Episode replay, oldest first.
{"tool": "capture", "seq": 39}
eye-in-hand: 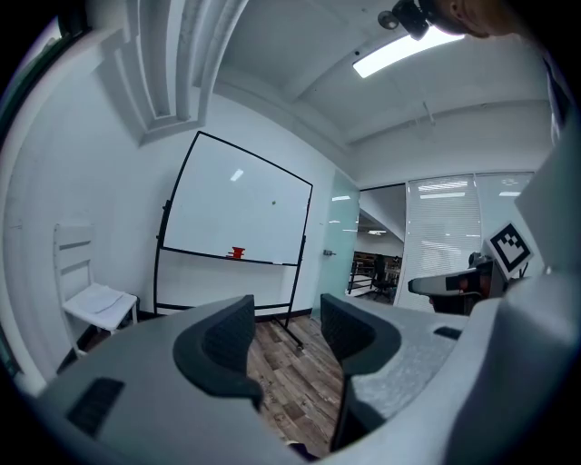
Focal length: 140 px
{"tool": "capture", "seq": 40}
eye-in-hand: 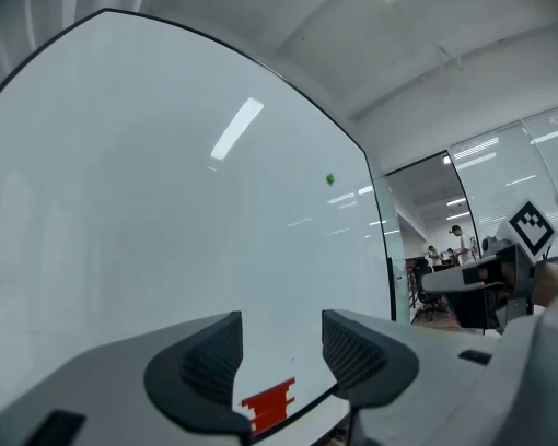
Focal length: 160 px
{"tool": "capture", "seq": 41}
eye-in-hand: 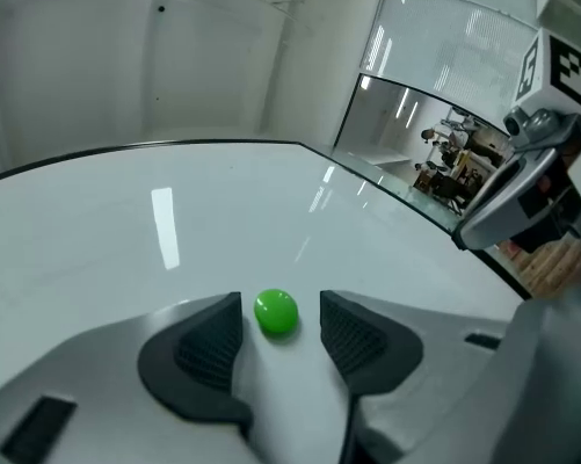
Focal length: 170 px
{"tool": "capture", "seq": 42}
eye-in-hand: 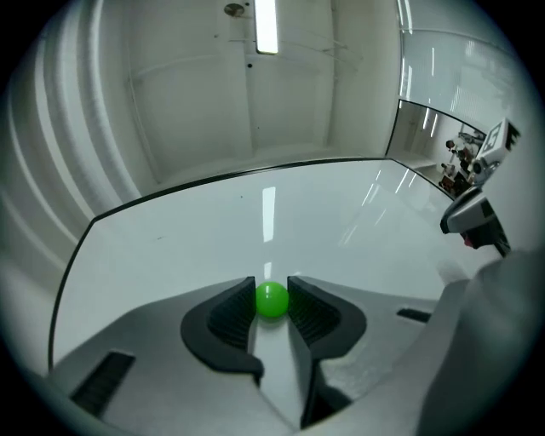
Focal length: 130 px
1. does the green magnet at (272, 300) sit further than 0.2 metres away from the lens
no
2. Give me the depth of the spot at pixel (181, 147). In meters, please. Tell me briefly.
It's roughly 1.38 metres from the lens.
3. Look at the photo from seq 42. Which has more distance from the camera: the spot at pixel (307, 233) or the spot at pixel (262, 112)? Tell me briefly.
It's the spot at pixel (262, 112).
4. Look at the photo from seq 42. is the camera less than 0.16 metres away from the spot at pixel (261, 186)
no
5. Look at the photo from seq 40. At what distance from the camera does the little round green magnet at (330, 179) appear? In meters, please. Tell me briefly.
Maybe 0.46 metres.
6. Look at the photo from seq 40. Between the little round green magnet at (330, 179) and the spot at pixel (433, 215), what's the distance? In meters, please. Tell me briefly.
About 4.53 metres apart.
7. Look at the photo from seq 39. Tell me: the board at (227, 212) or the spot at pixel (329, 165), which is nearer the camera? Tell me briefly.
The board at (227, 212) is closer to the camera.
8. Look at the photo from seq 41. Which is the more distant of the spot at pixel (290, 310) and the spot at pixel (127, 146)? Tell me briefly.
The spot at pixel (127, 146).
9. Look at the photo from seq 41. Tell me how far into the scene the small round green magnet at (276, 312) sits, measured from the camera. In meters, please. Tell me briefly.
Approximately 0.11 metres.
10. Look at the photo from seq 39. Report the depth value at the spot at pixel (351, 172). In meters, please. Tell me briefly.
Looks like 2.74 metres.
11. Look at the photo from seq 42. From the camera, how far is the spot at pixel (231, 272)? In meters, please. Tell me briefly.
It's 0.12 metres away.
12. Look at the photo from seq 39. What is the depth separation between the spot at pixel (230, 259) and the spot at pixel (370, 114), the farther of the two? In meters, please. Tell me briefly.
The gap is 0.86 metres.
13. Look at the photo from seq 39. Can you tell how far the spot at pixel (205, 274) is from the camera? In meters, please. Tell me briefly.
Its depth is about 1.17 metres.
